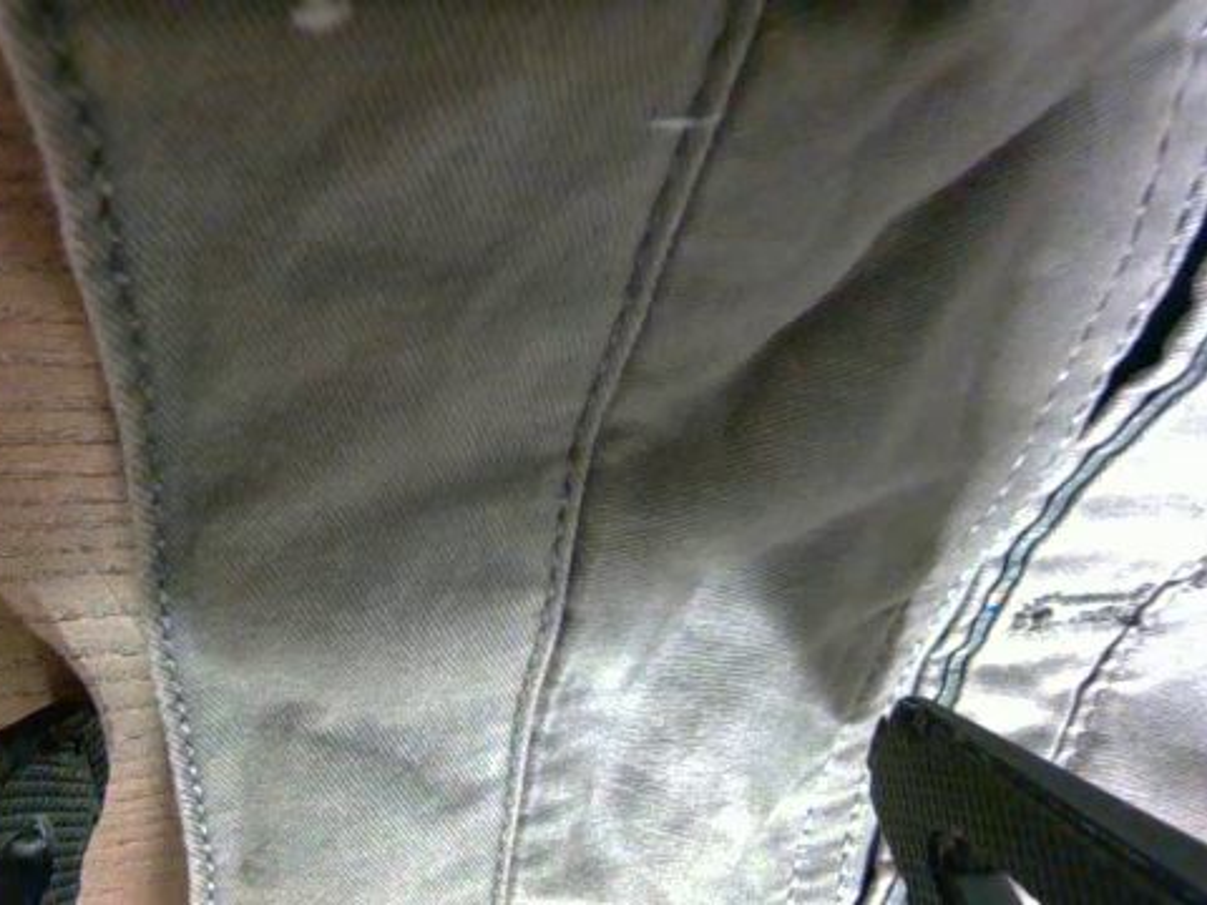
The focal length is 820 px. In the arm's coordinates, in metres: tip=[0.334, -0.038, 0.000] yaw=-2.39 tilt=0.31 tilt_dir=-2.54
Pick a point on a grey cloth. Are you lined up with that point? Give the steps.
Grey cloth: pixel (622, 302)
Where the gripper would land: (466, 700)
Gap right in the image ~ 0.016 m
Gap up in the image ~ 0.049 m
Image right, in the arm's axes = (cos(yaw), sin(yaw)) = (cos(-2.39), sin(-2.39)) = (-0.731, -0.683)
Image up, in the arm's axes = (-sin(yaw), cos(yaw)) = (0.683, -0.731)
Move = gap right * image right + gap up * image up = 0.016 * (-0.731, -0.683) + 0.049 * (0.683, -0.731) = (0.022, -0.047) m
New position = tip + move = (0.334, -0.038) + (0.022, -0.047) = (0.356, -0.085) m
Distance to move = sqrt(0.022**2 + (-0.047)**2) = 0.052 m
Lined up (within 0.02 m)? 0.052 >= 0.02, so no
